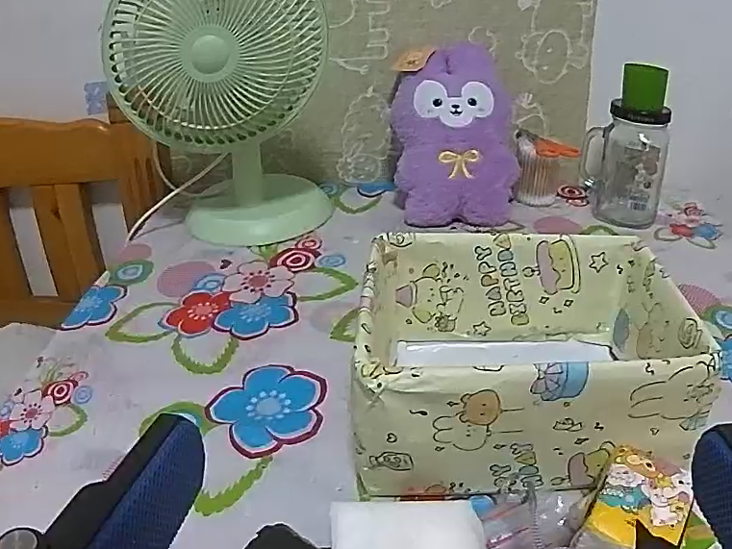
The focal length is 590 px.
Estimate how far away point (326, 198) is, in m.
0.687
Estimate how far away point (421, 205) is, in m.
0.648
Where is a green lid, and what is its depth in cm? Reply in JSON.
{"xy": [641, 80], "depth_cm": 61.2}
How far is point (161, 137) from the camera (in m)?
0.523
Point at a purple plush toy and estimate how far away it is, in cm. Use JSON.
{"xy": [459, 166], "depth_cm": 63.7}
